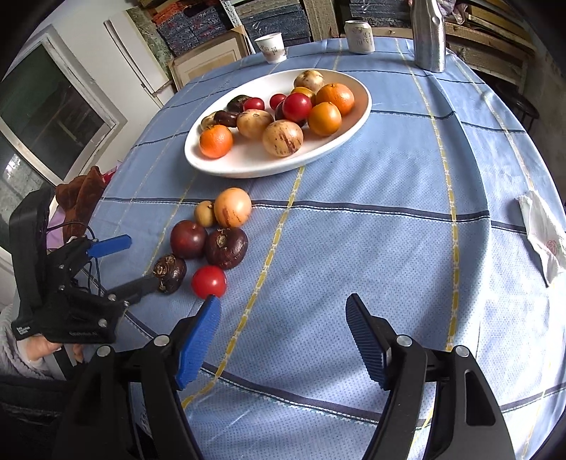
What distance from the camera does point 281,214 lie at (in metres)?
0.207

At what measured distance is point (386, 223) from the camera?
17.0 cm

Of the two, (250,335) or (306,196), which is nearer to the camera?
(250,335)

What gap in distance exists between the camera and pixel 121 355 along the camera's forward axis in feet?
0.206

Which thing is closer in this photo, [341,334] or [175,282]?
[341,334]

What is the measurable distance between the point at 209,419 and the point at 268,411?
4.6cm

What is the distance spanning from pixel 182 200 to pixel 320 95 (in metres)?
0.224

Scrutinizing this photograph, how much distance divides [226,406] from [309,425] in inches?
2.44

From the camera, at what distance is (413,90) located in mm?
241

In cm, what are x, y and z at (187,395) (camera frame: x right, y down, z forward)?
(-8.0, 12.6, 13.3)

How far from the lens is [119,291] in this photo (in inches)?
5.38

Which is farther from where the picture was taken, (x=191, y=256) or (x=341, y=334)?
(x=191, y=256)

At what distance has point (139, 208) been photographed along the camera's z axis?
0.991 ft

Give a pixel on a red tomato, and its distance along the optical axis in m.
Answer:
(209, 281), 0.168 m

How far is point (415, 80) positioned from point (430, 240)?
1.066 ft

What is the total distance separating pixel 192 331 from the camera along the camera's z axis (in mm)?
82

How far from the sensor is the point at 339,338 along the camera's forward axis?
142mm

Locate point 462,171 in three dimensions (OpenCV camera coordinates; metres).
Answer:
(0.183, -0.073, 0.160)
